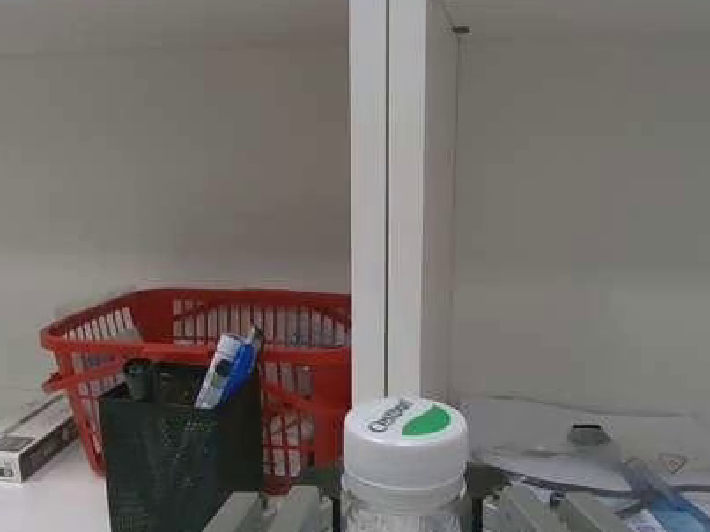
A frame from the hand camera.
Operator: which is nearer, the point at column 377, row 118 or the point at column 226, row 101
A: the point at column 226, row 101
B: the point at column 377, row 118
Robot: B
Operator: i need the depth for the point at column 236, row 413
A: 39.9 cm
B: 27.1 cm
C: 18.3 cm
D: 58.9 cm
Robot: A
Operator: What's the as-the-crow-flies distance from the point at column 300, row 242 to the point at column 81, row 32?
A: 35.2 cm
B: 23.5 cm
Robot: B
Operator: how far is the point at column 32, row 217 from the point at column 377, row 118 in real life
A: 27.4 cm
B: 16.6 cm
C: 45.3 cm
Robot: C
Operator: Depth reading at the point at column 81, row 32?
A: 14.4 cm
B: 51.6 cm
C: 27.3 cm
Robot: B
